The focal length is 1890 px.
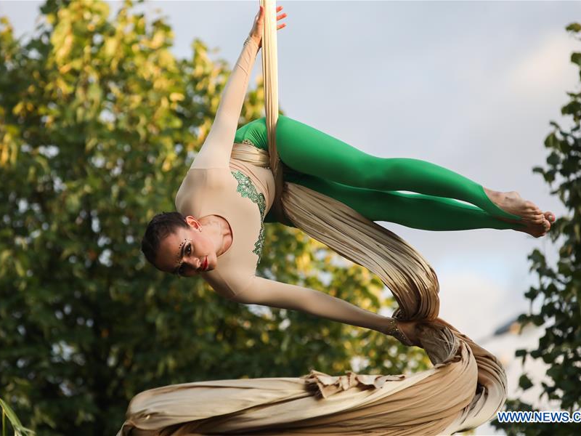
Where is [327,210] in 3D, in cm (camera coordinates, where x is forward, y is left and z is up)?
(667, -13, 3)

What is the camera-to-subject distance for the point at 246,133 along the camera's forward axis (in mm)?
6656

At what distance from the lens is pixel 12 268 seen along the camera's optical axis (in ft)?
41.8

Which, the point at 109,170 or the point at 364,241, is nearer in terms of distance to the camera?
the point at 364,241

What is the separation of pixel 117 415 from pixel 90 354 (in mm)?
906

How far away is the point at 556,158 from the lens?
9.71 m

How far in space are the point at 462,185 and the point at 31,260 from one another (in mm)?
7542

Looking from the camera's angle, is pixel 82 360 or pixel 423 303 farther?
pixel 82 360

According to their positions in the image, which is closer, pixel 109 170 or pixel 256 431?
pixel 256 431

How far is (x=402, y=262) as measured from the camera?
21.2 ft

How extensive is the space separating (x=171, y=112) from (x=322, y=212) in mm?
7544

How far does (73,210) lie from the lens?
12.8 metres

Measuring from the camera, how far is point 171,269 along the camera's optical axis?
5.83m

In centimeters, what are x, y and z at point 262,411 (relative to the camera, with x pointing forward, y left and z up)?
(594, 9, -61)

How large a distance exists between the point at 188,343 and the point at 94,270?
137 cm

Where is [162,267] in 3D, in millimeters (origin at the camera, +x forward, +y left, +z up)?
(5819, 394, -153)

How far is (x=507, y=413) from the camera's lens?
9355 millimetres

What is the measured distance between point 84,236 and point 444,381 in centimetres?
776

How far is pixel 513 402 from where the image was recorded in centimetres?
940

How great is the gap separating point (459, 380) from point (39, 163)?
23.6 feet

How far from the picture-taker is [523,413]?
9019 mm
